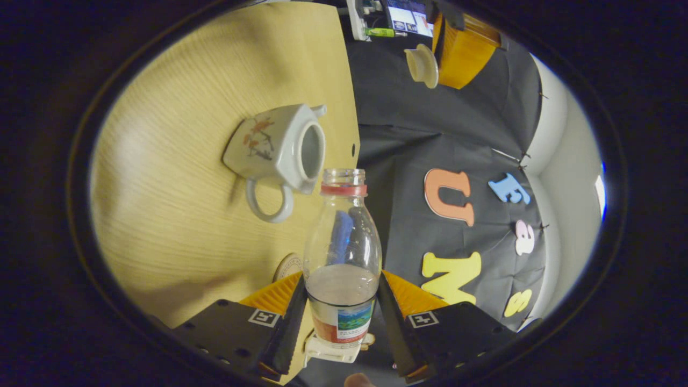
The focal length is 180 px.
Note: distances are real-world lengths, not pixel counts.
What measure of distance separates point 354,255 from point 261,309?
0.220 feet

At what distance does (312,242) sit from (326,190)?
0.039m

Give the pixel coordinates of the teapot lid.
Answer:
(422, 64)

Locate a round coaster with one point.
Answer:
(290, 266)

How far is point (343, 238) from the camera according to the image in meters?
0.107

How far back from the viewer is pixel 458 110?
2.002ft

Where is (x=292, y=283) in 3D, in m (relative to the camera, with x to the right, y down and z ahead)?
(-0.036, 0.061, 0.116)

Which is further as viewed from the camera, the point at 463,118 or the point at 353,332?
the point at 463,118

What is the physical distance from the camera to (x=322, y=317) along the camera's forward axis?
113 mm

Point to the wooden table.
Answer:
[177,204]

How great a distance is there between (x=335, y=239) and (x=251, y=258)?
103 millimetres

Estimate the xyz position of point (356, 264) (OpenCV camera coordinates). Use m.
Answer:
(0.010, 0.039, 0.107)

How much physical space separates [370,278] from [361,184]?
0.070 metres

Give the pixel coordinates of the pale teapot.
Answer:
[279,148]

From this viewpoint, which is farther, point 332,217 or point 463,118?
point 463,118

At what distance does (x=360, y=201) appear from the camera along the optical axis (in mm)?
114

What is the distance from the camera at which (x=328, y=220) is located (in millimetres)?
110

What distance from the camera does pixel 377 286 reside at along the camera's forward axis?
0.116m

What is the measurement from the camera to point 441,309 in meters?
0.069

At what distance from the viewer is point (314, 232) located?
0.114m

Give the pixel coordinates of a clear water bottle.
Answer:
(342, 236)

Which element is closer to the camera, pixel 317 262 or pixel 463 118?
pixel 317 262
